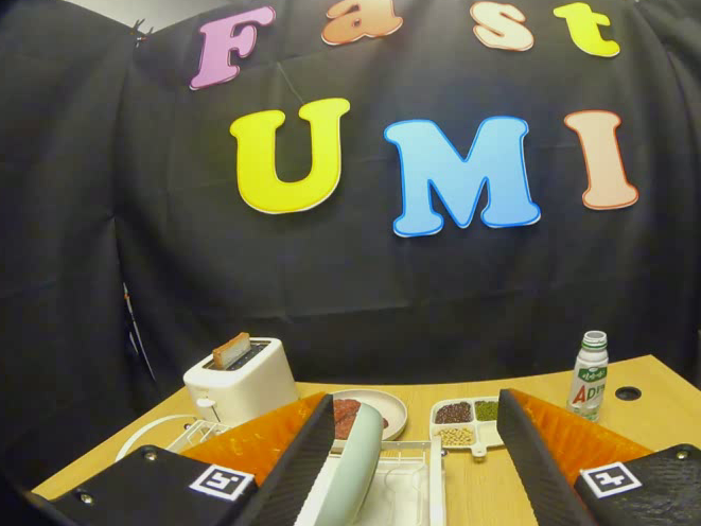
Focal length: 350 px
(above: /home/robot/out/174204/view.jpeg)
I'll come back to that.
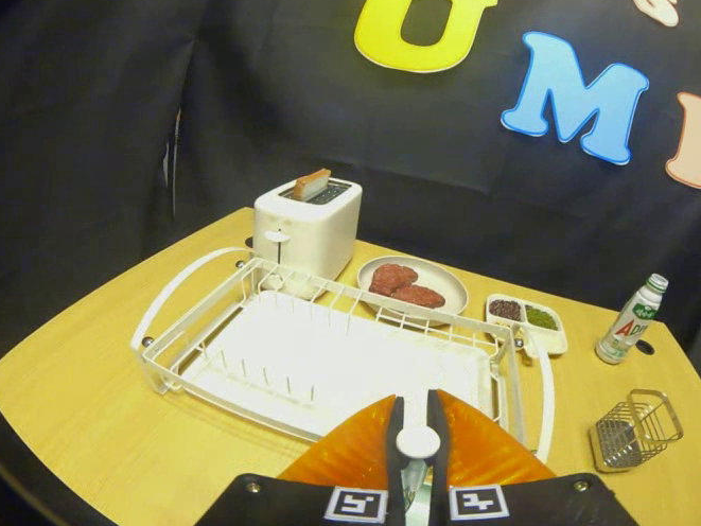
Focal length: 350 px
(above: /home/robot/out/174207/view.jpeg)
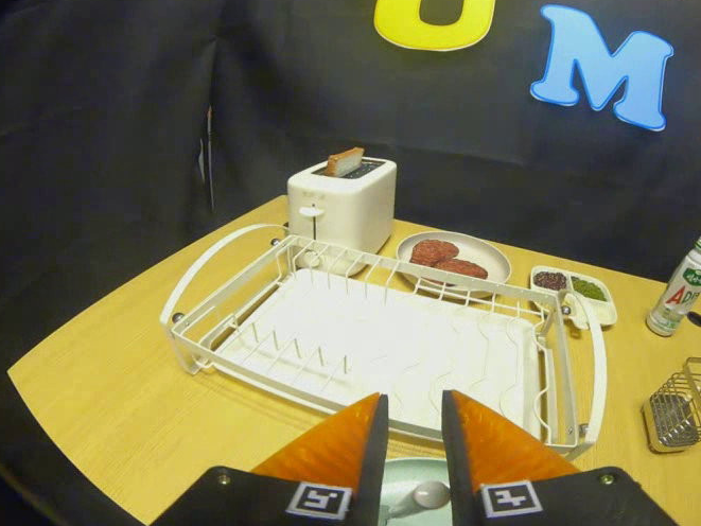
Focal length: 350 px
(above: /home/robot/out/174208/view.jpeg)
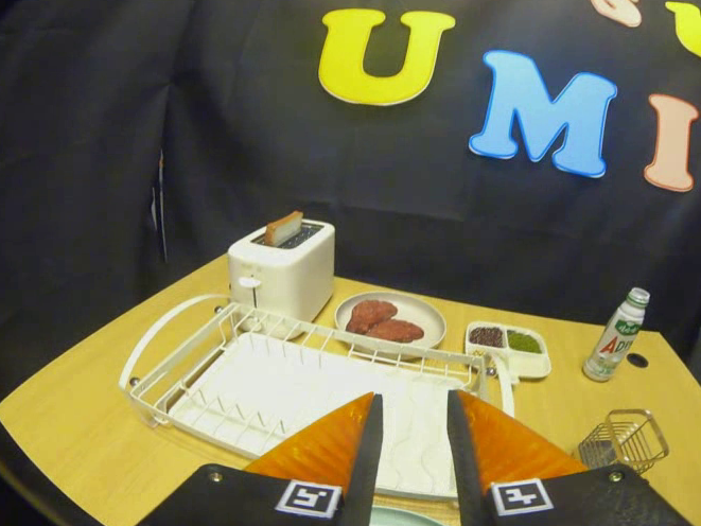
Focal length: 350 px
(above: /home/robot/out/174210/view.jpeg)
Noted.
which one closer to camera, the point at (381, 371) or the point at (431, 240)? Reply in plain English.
Closer: the point at (381, 371)

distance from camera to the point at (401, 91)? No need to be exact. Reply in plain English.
It's 72 cm away.

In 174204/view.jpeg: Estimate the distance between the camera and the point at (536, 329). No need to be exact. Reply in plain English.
Close to 76 cm.

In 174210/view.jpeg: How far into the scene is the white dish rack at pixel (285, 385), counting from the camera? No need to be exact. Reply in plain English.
Approximately 45 cm.

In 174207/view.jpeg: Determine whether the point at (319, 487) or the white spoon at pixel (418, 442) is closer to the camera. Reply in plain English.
The nearer one is the point at (319, 487).

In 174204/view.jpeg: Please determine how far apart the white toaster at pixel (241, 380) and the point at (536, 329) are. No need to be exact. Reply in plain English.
Best guess: 68 cm.

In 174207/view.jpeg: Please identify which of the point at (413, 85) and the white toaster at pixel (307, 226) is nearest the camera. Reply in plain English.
Closer: the white toaster at pixel (307, 226)

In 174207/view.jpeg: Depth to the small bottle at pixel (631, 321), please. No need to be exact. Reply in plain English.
Its depth is about 43 cm.

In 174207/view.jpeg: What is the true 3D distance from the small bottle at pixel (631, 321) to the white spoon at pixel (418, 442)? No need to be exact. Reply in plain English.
It comes to 55 cm.

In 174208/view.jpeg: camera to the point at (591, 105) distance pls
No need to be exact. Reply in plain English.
That's 56 cm.

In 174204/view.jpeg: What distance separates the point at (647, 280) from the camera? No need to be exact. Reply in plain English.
Estimated at 67 cm.

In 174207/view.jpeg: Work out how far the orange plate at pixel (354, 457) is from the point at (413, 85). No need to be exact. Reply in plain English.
approx 81 cm

